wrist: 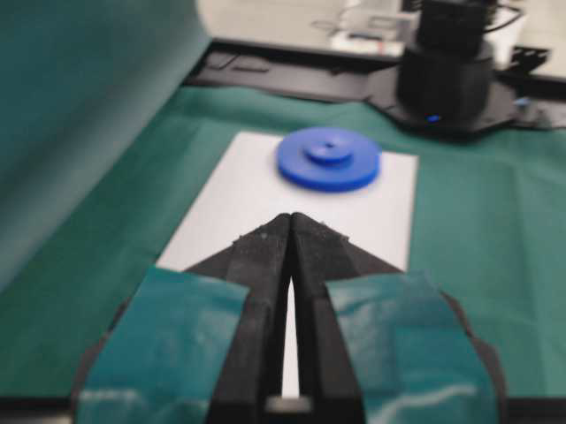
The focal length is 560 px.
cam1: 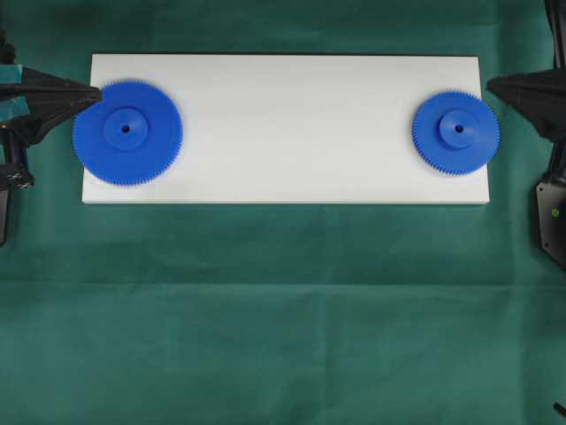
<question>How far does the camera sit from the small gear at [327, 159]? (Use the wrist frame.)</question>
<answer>Roughly 58.9 cm.</answer>
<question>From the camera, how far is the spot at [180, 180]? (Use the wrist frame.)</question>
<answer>Roughly 60.5 cm.</answer>
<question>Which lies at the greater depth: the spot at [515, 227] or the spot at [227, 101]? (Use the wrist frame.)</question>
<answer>The spot at [227, 101].</answer>
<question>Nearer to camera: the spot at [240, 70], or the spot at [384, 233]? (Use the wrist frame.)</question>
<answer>The spot at [384, 233].</answer>
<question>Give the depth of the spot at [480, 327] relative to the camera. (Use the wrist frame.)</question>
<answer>Roughly 43.9 cm.</answer>
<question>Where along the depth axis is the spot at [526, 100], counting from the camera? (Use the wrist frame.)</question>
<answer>Roughly 77.5 cm.</answer>
